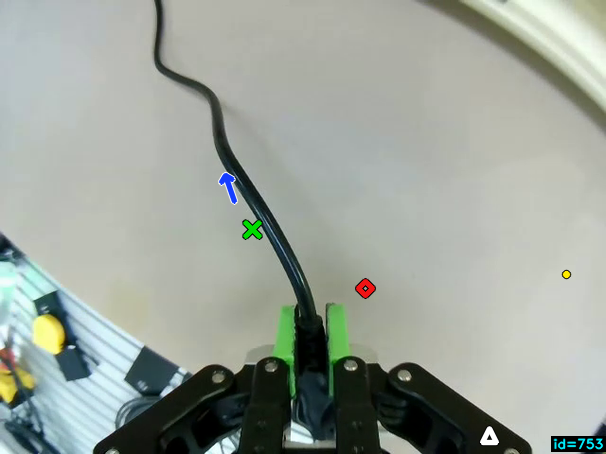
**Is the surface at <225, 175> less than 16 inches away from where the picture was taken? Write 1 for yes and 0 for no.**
1

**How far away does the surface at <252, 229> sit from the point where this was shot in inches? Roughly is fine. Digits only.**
11

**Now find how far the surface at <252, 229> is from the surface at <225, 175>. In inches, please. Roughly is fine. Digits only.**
2

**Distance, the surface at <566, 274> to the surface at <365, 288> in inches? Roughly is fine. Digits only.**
8

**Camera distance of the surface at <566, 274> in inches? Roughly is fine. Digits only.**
11

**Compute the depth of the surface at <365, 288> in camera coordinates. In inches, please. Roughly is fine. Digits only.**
11

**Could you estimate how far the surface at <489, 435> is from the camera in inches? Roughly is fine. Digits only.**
3

